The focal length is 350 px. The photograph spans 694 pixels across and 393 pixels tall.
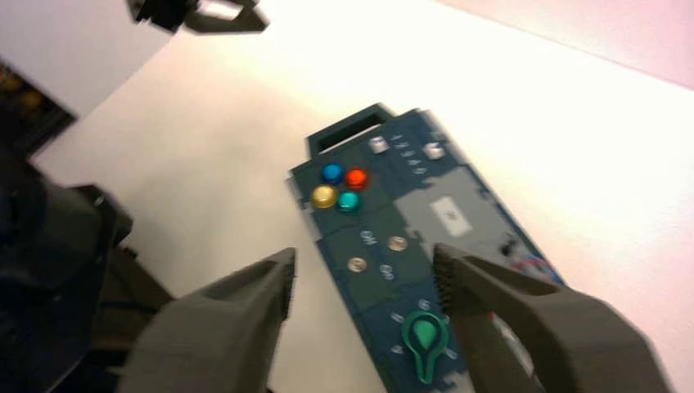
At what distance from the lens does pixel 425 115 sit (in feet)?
1.57

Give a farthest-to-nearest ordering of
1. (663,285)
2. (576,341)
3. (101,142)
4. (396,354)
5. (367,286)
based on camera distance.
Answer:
(101,142), (663,285), (367,286), (396,354), (576,341)

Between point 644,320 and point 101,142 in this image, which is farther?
point 101,142

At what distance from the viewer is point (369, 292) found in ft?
1.28

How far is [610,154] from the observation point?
50.6 centimetres

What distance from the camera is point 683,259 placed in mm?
435

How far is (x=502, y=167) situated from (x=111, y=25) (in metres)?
0.75

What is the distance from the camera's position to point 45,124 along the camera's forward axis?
683 mm

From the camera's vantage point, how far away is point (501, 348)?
4.28 inches

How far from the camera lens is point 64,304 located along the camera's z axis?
421 mm

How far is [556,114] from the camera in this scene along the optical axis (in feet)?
1.79

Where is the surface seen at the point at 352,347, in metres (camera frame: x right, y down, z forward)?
(0.009, 0.197, 0.447)

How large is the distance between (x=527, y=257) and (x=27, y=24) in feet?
2.71

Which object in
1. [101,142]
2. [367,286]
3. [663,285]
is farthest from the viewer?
[101,142]

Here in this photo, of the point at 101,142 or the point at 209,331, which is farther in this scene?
the point at 101,142

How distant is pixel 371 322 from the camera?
0.38 m

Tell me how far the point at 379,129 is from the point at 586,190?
1.005ft

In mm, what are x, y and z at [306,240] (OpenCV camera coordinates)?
(-58, 68, 519)

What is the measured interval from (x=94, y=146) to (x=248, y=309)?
0.75 m

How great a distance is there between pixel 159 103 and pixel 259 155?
0.867 ft

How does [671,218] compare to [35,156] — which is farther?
[35,156]

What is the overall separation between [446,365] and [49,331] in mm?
459

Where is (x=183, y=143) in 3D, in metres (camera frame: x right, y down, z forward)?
(-0.294, -0.093, 0.631)
